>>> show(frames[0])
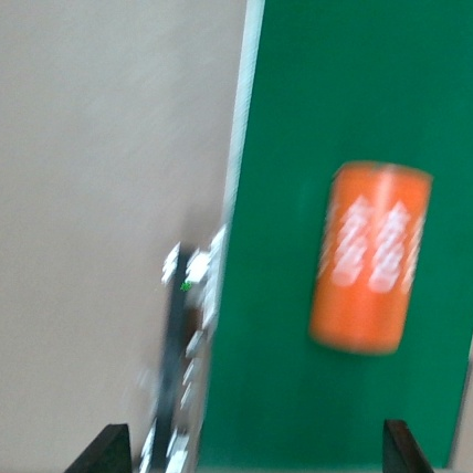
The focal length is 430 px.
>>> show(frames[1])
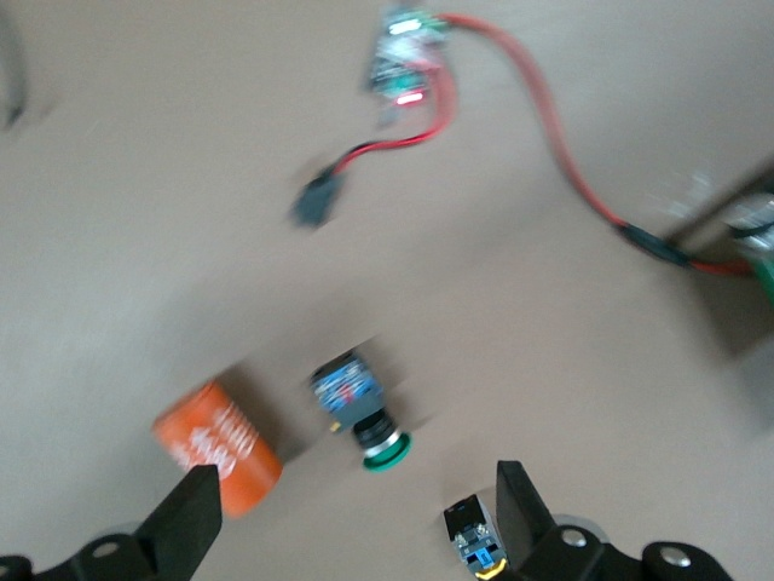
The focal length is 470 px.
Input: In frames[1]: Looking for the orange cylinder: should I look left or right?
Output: Left
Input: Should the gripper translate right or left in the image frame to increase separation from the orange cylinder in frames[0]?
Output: Left
